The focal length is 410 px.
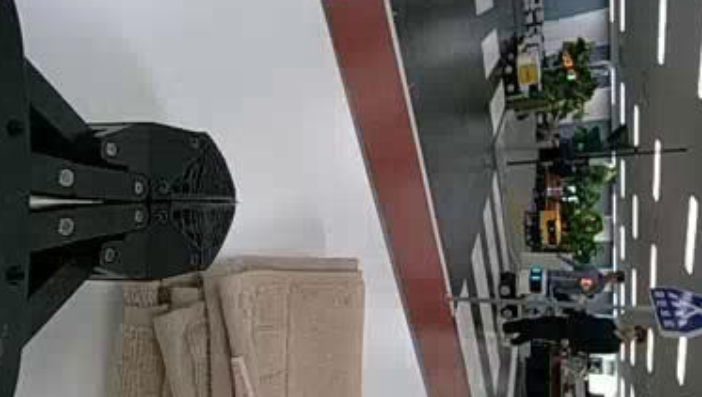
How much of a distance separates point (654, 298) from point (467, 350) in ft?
6.184

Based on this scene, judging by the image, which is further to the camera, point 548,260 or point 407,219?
point 548,260

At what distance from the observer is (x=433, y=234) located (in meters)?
3.382

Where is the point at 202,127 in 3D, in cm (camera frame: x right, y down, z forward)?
(-9.7, -4.7, 27.1)

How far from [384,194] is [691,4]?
19.262ft

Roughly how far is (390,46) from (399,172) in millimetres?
862

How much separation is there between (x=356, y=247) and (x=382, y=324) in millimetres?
113

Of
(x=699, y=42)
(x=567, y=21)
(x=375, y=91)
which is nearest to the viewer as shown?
(x=375, y=91)

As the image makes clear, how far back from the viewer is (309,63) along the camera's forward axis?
381 millimetres

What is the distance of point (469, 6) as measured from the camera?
548.7cm

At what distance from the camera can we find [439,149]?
12.140 feet

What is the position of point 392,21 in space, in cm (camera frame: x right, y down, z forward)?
(29.5, -124.4, 285.5)

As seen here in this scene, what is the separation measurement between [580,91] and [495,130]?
2757 millimetres

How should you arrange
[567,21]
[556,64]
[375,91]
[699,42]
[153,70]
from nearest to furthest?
1. [153,70]
2. [375,91]
3. [699,42]
4. [556,64]
5. [567,21]

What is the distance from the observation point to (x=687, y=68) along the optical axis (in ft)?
18.265

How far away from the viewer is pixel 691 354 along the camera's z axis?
5.683m

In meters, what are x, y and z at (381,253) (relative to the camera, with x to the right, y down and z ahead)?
(0.037, 0.067, 0.497)

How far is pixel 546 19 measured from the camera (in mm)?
12882

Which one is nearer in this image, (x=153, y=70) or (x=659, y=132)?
(x=153, y=70)

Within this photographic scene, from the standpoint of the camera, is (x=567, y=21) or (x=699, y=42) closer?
(x=699, y=42)

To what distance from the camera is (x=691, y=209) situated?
562.3 cm

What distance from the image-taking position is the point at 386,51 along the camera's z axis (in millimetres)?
2720

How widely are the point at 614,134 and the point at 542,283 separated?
8.084 feet
